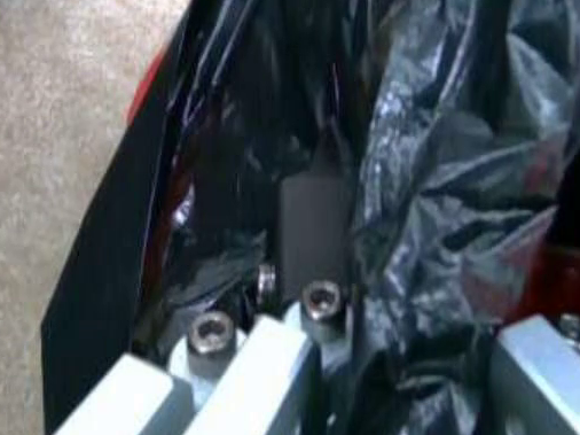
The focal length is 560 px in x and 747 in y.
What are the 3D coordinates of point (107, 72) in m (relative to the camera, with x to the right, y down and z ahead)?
(-0.146, -0.087, 0.444)

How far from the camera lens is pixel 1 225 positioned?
0.381 meters

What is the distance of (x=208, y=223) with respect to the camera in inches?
5.38

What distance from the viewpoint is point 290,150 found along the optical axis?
0.129 meters

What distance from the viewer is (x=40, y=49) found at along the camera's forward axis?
429 millimetres

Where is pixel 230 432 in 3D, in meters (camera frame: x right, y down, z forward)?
(-0.008, 0.021, 0.075)

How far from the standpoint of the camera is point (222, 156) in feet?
0.457

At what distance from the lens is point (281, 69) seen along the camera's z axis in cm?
13.5

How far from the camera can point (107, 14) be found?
460 millimetres

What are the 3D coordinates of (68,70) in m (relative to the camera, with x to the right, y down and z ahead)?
(-0.173, -0.086, 0.432)

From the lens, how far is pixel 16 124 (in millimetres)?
405

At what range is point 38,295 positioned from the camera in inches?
14.80
